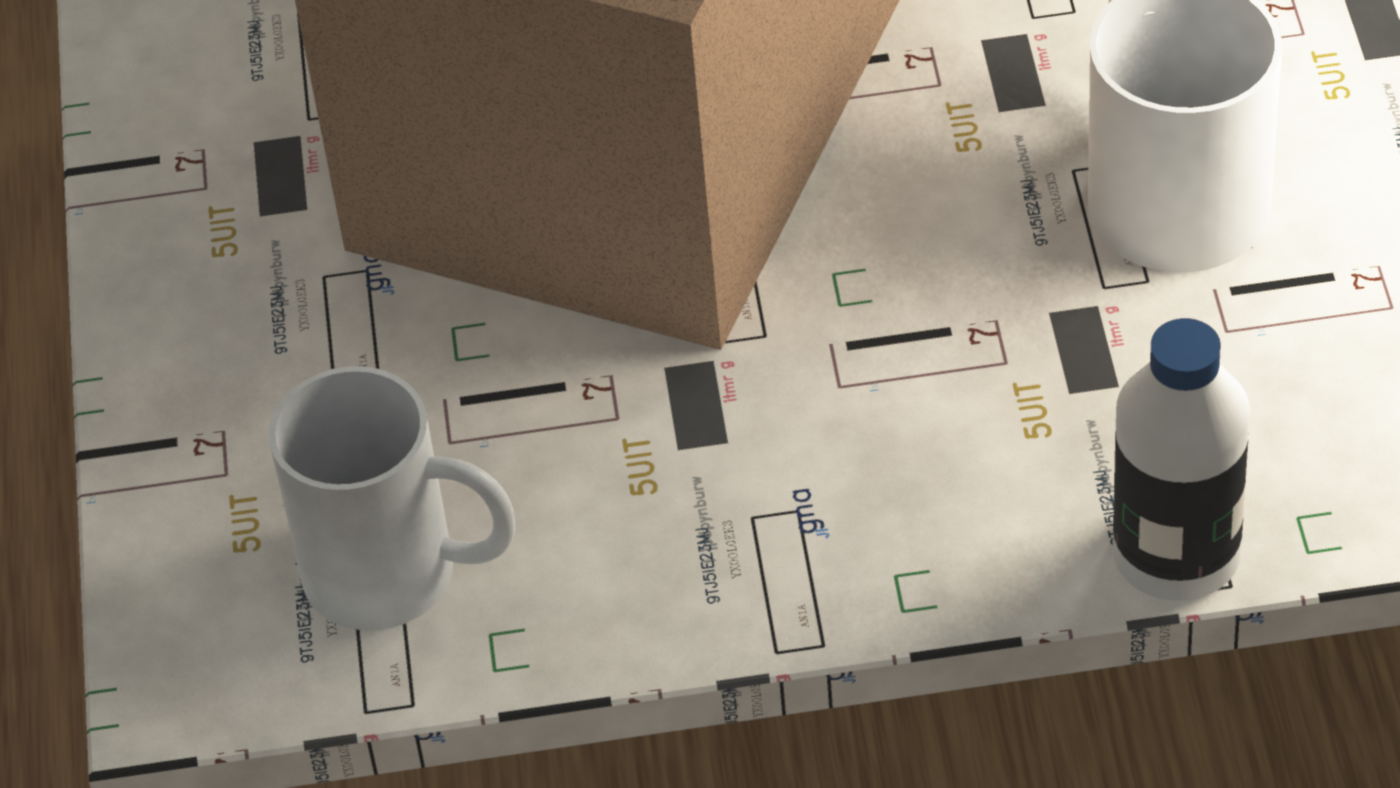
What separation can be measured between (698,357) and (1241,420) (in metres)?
0.298

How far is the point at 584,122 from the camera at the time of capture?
1.836 m

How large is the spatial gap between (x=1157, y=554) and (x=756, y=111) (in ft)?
0.934

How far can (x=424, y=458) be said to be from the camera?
1.776m

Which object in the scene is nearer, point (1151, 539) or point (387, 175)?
point (1151, 539)

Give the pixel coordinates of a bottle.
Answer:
[1180,467]

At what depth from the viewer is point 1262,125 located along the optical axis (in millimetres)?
1884

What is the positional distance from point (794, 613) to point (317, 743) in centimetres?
22.3

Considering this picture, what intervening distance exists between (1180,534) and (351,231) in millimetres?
451

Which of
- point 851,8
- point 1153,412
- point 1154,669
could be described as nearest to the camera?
point 1153,412

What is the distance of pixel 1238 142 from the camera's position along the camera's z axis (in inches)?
73.91

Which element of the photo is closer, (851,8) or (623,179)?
(623,179)

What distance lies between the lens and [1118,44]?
1924mm

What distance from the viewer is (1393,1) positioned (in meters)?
2.046

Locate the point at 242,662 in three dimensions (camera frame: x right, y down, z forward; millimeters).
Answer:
(-208, 122, 1826)

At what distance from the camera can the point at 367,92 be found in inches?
74.06

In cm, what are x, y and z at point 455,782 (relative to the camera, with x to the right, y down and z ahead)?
(-17.4, 27.6, 286.1)

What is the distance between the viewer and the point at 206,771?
179.7 cm
